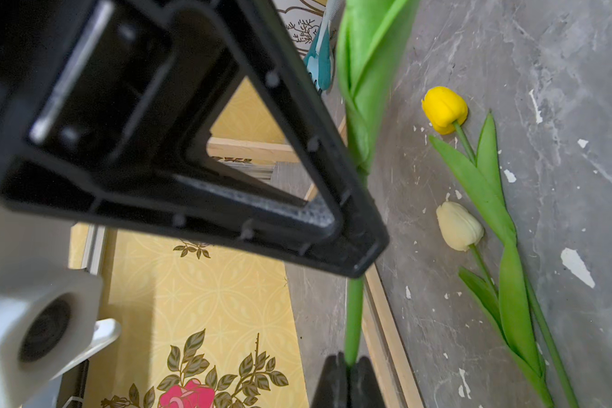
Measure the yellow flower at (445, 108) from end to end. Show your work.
Real size ≈ 3.8 cm
Edge pixels: (431, 89), (455, 123)
Apparent size = sqrt((455 - 431)^2 + (123 - 89)^2) = 42 px
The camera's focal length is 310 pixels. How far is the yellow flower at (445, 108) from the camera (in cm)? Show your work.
Distance = focal length * real size / apparent size = 310 * 3.8 / 42 = 28.0 cm
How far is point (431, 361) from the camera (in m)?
0.324
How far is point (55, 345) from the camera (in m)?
0.090
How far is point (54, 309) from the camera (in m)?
0.087
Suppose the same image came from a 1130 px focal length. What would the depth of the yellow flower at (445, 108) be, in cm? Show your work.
Distance = focal length * real size / apparent size = 1130 * 3.8 / 42 = 102.2 cm
